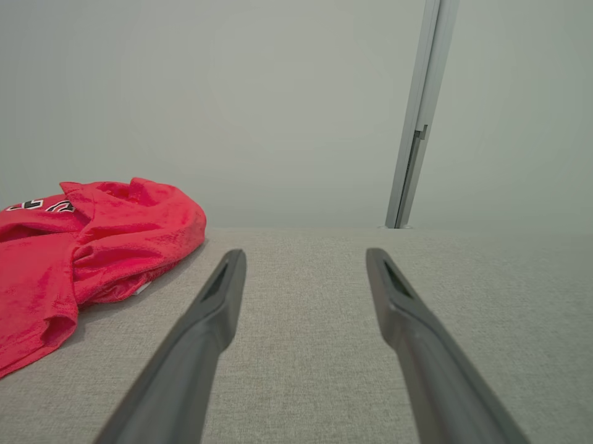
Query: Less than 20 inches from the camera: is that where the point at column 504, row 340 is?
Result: Yes.
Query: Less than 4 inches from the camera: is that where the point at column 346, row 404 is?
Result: No.
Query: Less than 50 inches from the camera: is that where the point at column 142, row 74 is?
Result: Yes.
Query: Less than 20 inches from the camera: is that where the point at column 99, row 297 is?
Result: Yes.
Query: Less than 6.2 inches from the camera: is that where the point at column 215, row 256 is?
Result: No.
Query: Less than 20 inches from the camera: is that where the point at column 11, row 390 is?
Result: Yes.
